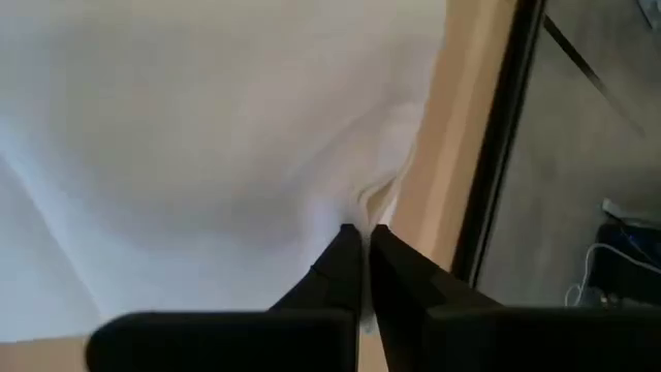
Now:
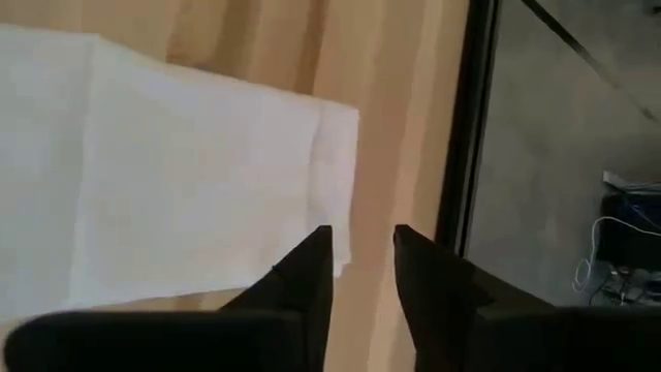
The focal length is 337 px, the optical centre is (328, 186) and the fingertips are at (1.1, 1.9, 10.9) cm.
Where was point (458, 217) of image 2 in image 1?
[478, 239]
